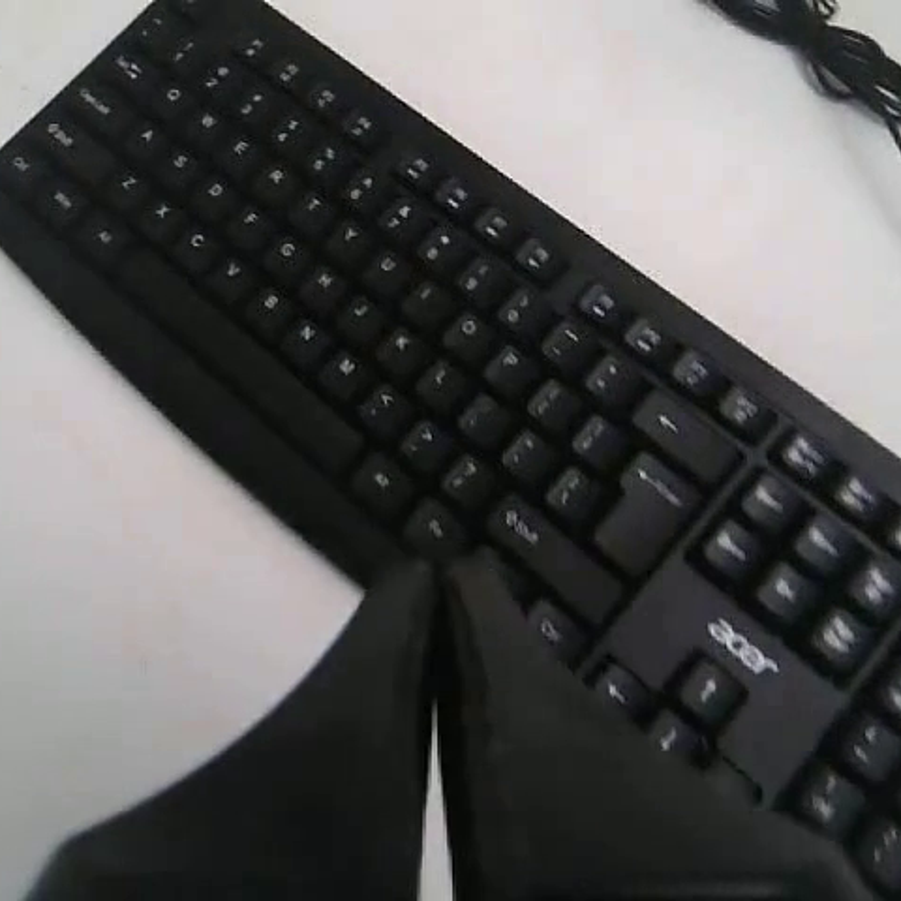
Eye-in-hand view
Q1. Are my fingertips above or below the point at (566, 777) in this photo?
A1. above

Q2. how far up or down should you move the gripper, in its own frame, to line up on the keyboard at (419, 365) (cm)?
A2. down 2.2

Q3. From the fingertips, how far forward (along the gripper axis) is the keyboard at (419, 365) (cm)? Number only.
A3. 20.2

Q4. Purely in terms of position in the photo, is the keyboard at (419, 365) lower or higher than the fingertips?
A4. higher

